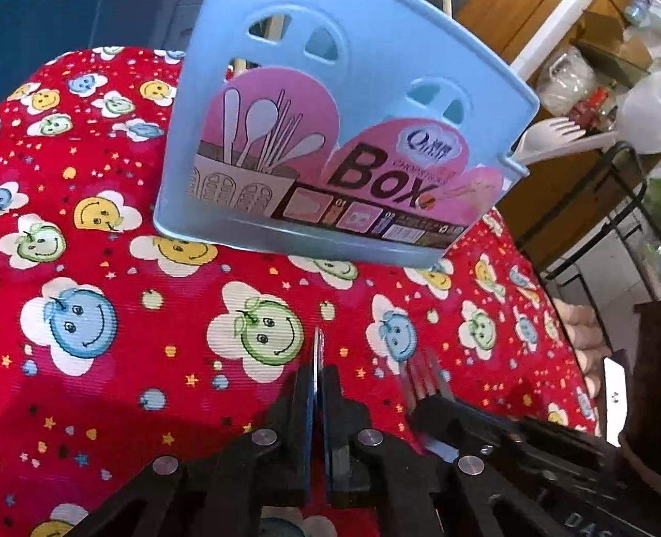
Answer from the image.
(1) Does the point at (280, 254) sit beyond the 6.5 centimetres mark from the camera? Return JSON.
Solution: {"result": true}
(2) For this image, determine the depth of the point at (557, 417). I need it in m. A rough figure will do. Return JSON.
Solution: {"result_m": 0.19}
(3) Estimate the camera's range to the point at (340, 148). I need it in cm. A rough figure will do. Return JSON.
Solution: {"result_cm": 12}
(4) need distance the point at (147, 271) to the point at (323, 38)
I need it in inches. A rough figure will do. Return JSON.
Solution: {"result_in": 4}
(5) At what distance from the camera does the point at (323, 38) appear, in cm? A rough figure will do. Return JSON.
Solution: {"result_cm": 9}
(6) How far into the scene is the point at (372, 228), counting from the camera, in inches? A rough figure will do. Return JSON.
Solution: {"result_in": 7}
